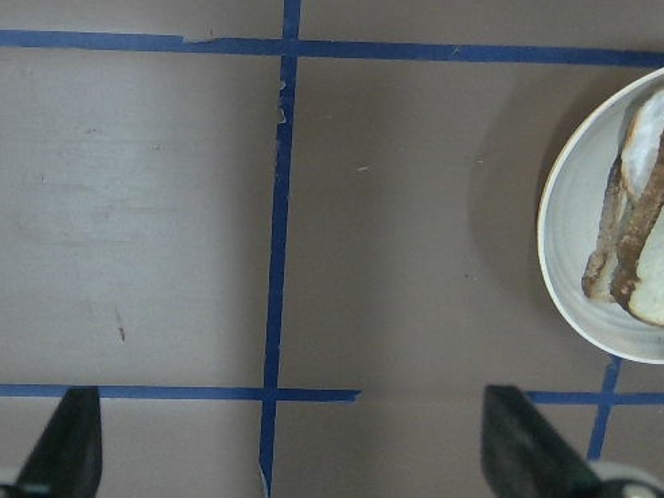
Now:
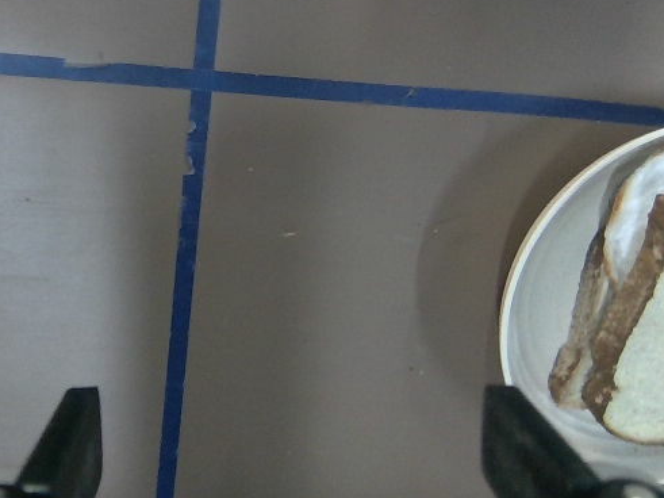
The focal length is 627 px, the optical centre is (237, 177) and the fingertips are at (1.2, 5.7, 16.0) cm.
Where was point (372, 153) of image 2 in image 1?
[427, 100]
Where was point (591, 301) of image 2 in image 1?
[613, 213]
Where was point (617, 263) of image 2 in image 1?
[633, 180]
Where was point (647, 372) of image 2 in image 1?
[663, 265]
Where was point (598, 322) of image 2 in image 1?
[620, 229]
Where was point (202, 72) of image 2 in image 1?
[289, 41]
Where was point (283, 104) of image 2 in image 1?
[354, 64]
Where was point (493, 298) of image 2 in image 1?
[532, 214]
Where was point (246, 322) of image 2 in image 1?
[330, 241]
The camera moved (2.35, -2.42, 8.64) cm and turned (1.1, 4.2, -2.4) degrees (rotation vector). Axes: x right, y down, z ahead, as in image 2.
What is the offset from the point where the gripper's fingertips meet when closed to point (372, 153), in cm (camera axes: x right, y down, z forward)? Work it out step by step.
Same point in image 1: (427, 100)
Lens distortion: small
With the camera's turn undone = (427, 100) rotated by (-1.1, -4.2, 2.4) degrees = (380, 120)
Shift in y = 120 − 153 = -33 px
Pixels from centre = 120 − 177 = -57 px
Depth = (focal length × move down − pixels from centre × move ahead) / shift = (627 × (-2.42) − (-57) × 8.64) / (-33) = (-1517.34 − (-492.48)) / (-33) = -1024.86 / (-33) = 31.1 cm
Right of the camera = (x − centre x) × depth / focal length = (372 − 237) × 31.1 / 627 = 6.7 cm
Down from the camera = (y − centre y) × depth / focal length = (153 − 177) × 31.1 / 627 = -1.2 cm
Offset = (right, down, depth) − fingertips = (6.7, -1.2, 31.1) − (1.2, 5.7, 16.0) = (5.5, -6.9, 15.1) cm
Would closing now pinch that exact spot? no
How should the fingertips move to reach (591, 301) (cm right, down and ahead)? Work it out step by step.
Same point in image 1: (613, 213)
Lens distortion: small
With the camera's turn undone = (613, 213) rotated by (-1.1, -4.2, 2.4) degrees = (552, 238)
Shift in y = 238 − 301 = -63 px
Pixels from centre = 238 − 177 = 61 px
Depth = (focal length × move down − pixels from centre × move ahead) / shift = (627 × (-2.42) − 61 × 8.64) / (-63) = (-1517.34 − 527.04) / (-63) = -2044.38 / (-63) = 32.5 cm
Right of the camera = (x − centre x) × depth / focal length = (591 − 237) × 32.5 / 627 = 18.3 cm
Down from the camera = (y − centre y) × depth / focal length = (301 − 177) × 32.5 / 627 = 6.4 cm
Offset = (right, down, depth) − fingertips = (18.3, 6.4, 32.5) − (1.2, 5.7, 16.0) = (17.1, 0.7, 16.5) cm
Would closing now pinch that exact spot? no
